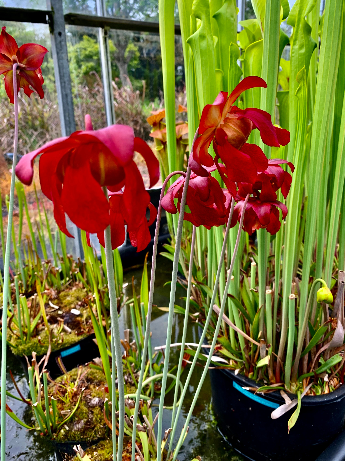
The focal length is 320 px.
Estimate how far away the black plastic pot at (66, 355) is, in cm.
88.8
